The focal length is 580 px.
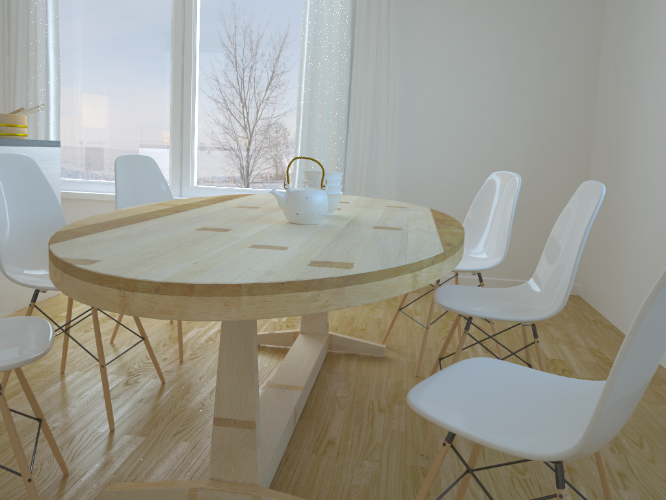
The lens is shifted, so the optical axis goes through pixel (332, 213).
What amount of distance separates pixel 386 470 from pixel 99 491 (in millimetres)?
824

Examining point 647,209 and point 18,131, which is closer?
point 647,209

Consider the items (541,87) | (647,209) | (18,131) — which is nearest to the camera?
(647,209)

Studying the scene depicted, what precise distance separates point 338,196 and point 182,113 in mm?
2853

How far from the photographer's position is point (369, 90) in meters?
4.16

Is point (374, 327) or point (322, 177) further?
point (374, 327)

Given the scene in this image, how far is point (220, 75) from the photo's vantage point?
4.48 meters

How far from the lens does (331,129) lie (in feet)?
13.8

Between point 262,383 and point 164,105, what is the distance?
2.90 metres

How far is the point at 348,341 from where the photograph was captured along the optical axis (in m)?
2.74

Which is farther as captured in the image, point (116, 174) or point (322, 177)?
point (116, 174)

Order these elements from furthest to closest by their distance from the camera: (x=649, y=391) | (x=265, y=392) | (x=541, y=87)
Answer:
(x=541, y=87) > (x=649, y=391) > (x=265, y=392)

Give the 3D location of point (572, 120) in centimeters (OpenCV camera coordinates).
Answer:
(170, -66, 407)

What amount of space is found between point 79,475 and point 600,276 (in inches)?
128

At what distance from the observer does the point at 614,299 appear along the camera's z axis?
346 cm

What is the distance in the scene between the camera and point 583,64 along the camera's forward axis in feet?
13.2

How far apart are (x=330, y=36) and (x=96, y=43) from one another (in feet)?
6.29

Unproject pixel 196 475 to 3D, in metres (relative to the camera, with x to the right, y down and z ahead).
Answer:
(-0.40, 0.77, 1.68)

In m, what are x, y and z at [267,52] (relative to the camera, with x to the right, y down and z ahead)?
(-0.50, -1.24, 4.42)

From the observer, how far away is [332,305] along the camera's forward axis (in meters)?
1.08

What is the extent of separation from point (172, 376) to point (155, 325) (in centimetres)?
72

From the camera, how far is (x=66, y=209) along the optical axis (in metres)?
4.67

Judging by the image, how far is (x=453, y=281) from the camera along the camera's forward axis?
430 centimetres
